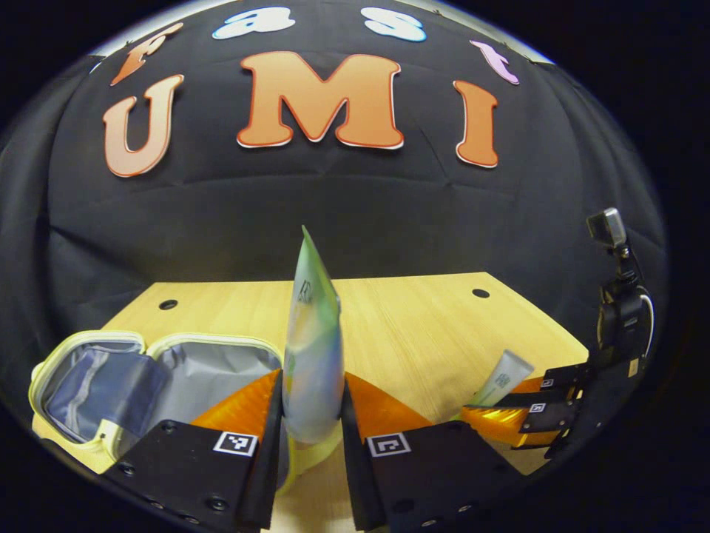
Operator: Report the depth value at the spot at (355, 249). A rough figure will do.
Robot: 25 inches
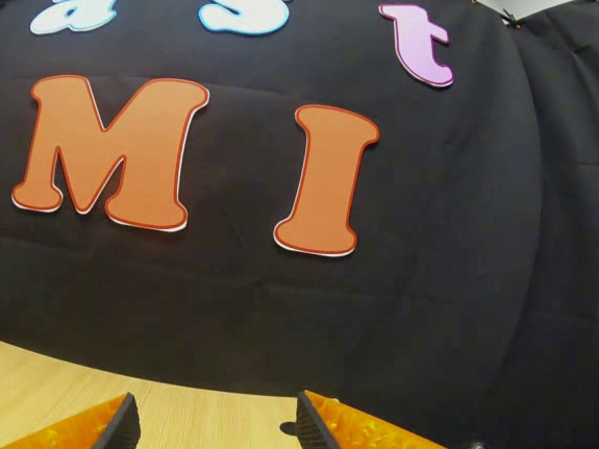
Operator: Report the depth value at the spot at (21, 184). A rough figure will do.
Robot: 19 inches
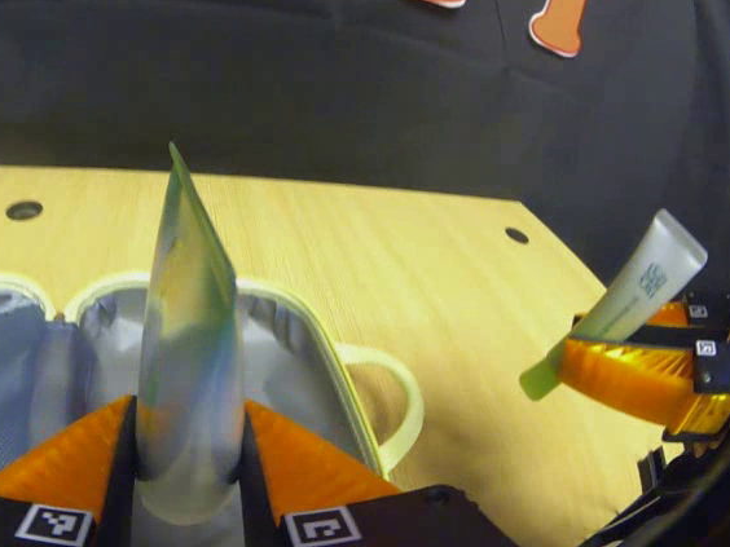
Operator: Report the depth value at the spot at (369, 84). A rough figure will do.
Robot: 24 inches
